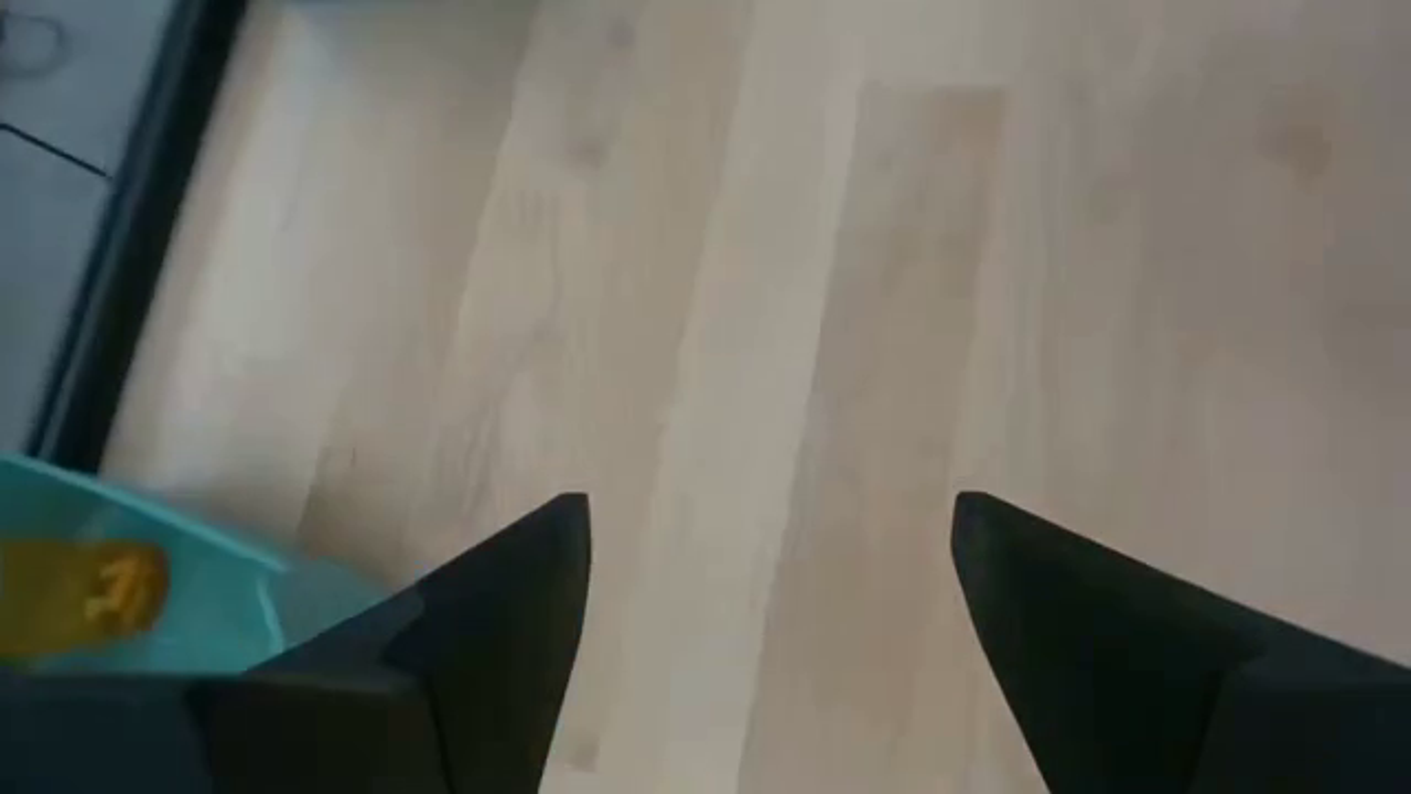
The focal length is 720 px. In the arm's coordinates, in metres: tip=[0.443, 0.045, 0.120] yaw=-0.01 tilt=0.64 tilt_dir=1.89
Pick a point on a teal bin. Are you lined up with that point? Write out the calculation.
Teal bin: at (56, 506)
Where the gripper would land, going straight down: (834, 557)
Offset right in the image: about -0.297 m
Offset up in the image: about 0.020 m
Image right, in the arm's axes = (cos(yaw), sin(yaw)) = (cos(-0.01), sin(-0.01)) = (1.000, -0.010)
Image up, in the arm's axes = (-sin(yaw), cos(yaw)) = (0.010, 1.000)
Move = offset right * image right + offset up * image up = -0.297 * (1.000, -0.010) + 0.020 * (0.010, 1.000) = (-0.297, 0.023) m
Goal = tip + move = (0.443, 0.045) + (-0.297, 0.023) = (0.146, 0.068) m
Distance to move = sqrt((-0.297)^2 + 0.023^2) = 0.298 m
Lined up (within 0.02 m)? 0.298 >= 0.02, so no
